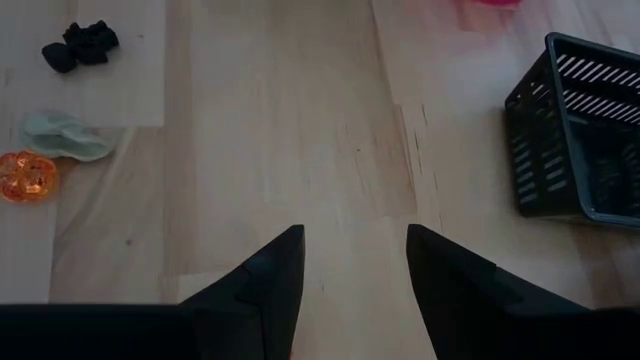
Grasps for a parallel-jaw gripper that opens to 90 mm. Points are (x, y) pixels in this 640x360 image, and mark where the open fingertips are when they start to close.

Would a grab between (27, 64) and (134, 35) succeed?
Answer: Yes

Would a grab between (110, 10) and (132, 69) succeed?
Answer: No

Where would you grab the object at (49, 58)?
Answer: [[69, 19], [98, 79]]

